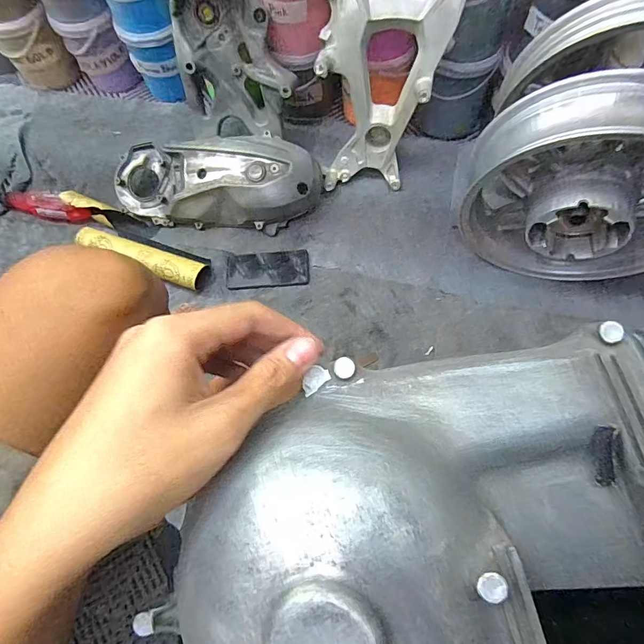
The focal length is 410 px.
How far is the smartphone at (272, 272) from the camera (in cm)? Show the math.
Opposite edges: (225, 272), (309, 267)
Real span across the view ≈ 17.3 cm
Span in the image = √((309 − 225)² + (272 − 267)²) = 84 px
Depth = focal length × real span ÷ span in the image = 410 × 17.3 ÷ 84 = 84.4 cm
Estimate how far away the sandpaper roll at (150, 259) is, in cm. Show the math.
Opposite edges: (75, 237), (202, 277)
Real span across the view ≈ 26.8 cm
Span in the image = √((202 − 75)² + (277 − 237)²) = 133 px
Depth = focal length × real span ÷ span in the image = 410 × 26.8 ÷ 133 = 82.6 cm
